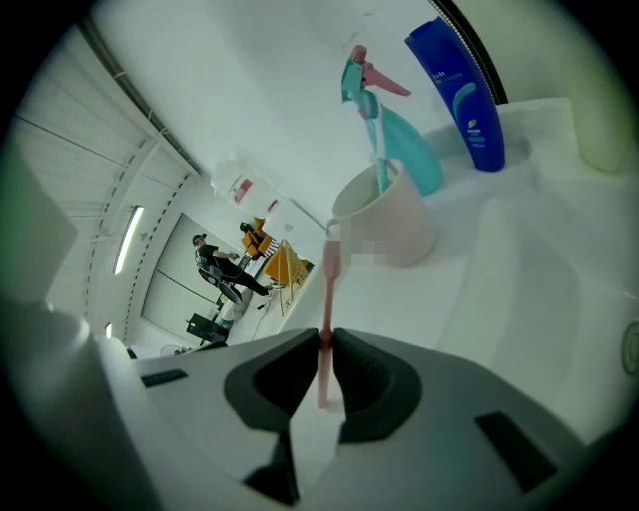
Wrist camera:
<question>Depth estimate for the cup at (384,225), please. I need it in cm. Answer in JSON.</question>
<answer>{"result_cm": 12.1}</answer>
<question>What is the depth value of point (405,124)? I need it in cm. Answer in JSON.</question>
<answer>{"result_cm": 14.2}</answer>
<question>How far is point (411,331) from where the picture was taken? I need it in cm. Answer in JSON.</question>
<answer>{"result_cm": 12.0}</answer>
